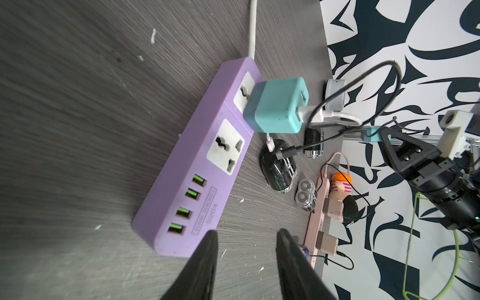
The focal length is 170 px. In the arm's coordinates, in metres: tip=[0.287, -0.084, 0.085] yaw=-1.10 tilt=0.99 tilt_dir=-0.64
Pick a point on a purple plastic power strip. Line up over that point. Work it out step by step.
Purple plastic power strip: at (187, 163)
Spot straight below the gripper: (199, 217)
Error right in the picture: about -0.005 m
Error up in the picture: about 0.036 m
Picture right, in the arm's axes = (cos(yaw), sin(yaw)) = (cos(-1.10), sin(-1.10)) = (0.454, -0.891)
Picture up, in the arm's axes = (-sin(yaw), cos(yaw)) = (0.891, 0.454)
Move = error right * picture right + error up * picture up = -0.005 * (0.454, -0.891) + 0.036 * (0.891, 0.454) = (0.030, 0.021) m
New position = tip + move = (0.287, -0.084) + (0.030, 0.021) = (0.317, -0.063) m
Length of the move = sqrt(0.030^2 + 0.021^2) = 0.037 m
Lined up to begin with (within 0.02 m)? 0.037 >= 0.02, so no
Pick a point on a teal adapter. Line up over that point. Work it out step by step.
Teal adapter: at (279, 96)
Spot straight below the gripper: (199, 217)
Error right in the picture: about 0.054 m
Error up in the picture: about 0.082 m
Picture right, in the arm's axes = (cos(yaw), sin(yaw)) = (cos(-1.10), sin(-1.10)) = (0.454, -0.891)
Picture up, in the arm's axes = (-sin(yaw), cos(yaw)) = (0.891, 0.454)
Move = error right * picture right + error up * picture up = 0.054 * (0.454, -0.891) + 0.082 * (0.891, 0.454) = (0.098, -0.011) m
New position = tip + move = (0.287, -0.084) + (0.098, -0.011) = (0.385, -0.095) m
Length of the move = sqrt(0.098^2 + (-0.011)^2) = 0.099 m
Lined up to begin with (within 0.02 m)? 0.099 >= 0.02, so no
